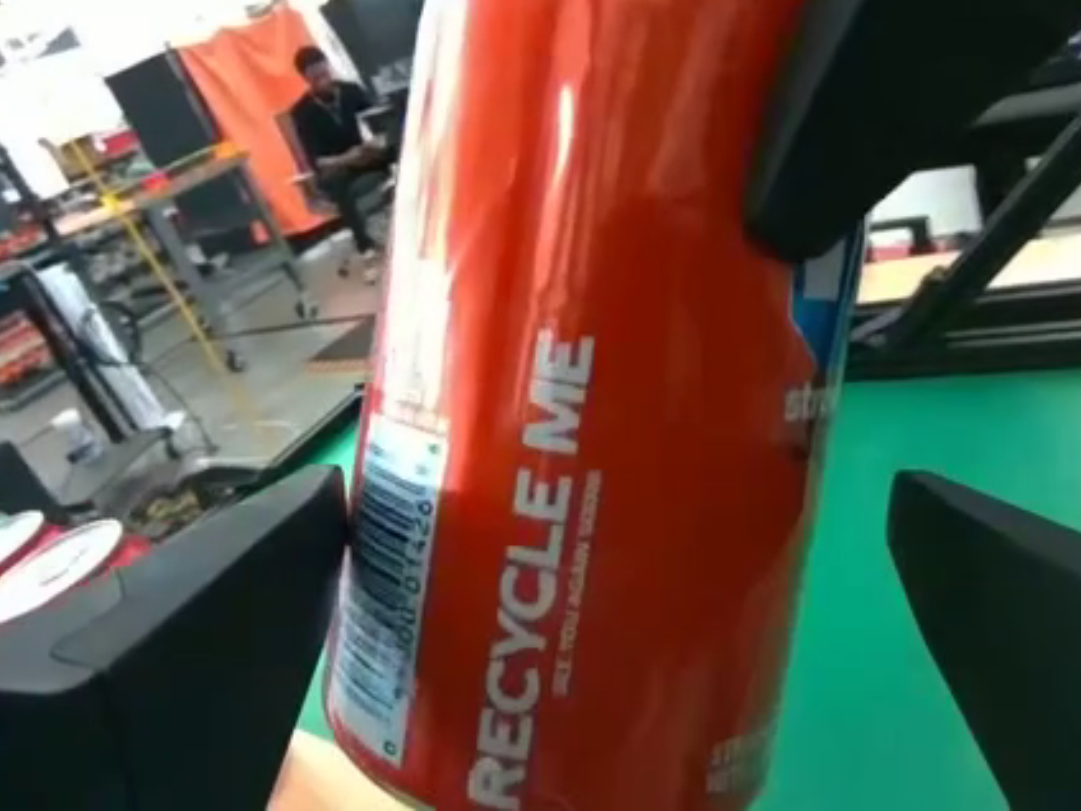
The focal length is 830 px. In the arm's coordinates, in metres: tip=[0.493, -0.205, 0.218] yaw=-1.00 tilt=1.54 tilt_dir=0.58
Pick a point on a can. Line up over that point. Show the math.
Can: pixel (600, 353)
Where the gripper would land: below the picture
Offset right in the picture ≈ 0.004 m
Offset up in the picture ≈ -0.014 m (measured in the arm's xy plane; from this camera angle, the point appears above the landing spot)
Picture right, in the arm's axes = (cos(yaw), sin(yaw)) = (cos(-1.00), sin(-1.00)) = (0.540, -0.841)
Picture up, in the arm's axes = (-sin(yaw), cos(yaw)) = (0.841, 0.540)
Move = offset right · picture right + offset up · picture up = 0.004 · (0.540, -0.841) + (-0.014) · (0.841, 0.540) = (-0.010, -0.011) m
New position = tip + move = (0.493, -0.205) + (-0.010, -0.011) = (0.483, -0.216) m
Distance to move = √((-0.010)² + (-0.011)²) = 0.015 m
Already lined up (within 0.02 m)? 0.015 < 0.02, so yes
